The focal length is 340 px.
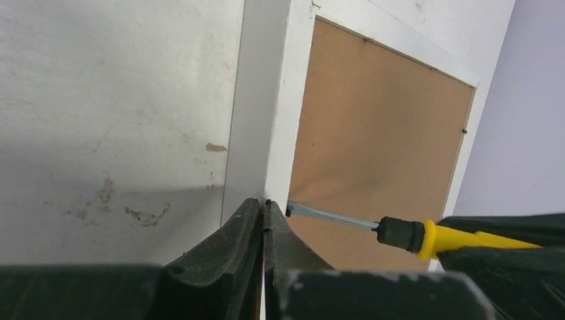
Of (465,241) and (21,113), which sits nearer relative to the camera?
(21,113)

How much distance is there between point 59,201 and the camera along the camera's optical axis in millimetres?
105

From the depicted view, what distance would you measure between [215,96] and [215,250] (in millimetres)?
78

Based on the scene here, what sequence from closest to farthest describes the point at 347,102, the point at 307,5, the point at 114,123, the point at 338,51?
1. the point at 114,123
2. the point at 307,5
3. the point at 338,51
4. the point at 347,102

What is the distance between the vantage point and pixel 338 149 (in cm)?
20.9

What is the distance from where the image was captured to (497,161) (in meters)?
0.731

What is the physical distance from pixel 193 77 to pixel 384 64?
0.143 m

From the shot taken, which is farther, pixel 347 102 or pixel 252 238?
pixel 347 102

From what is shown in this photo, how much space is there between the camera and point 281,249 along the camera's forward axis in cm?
8.9

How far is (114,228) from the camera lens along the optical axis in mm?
123

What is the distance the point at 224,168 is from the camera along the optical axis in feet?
0.526

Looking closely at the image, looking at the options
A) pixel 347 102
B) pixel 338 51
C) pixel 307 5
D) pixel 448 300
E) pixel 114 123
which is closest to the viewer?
pixel 448 300

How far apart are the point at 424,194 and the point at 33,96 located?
1.268 ft

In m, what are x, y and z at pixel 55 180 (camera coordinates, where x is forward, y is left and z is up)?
(0.103, 0.071, -0.006)

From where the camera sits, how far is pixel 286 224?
0.111 m

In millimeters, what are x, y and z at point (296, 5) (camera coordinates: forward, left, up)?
(136, -6, 61)

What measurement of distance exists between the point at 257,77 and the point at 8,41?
3.31 inches

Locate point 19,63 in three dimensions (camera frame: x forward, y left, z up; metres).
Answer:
(0.089, 0.071, 0.026)

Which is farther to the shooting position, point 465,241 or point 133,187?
point 465,241

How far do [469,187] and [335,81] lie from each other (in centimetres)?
69.9

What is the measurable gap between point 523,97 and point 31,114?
849mm

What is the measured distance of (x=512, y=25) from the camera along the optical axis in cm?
73.0

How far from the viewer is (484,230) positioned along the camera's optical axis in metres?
0.163
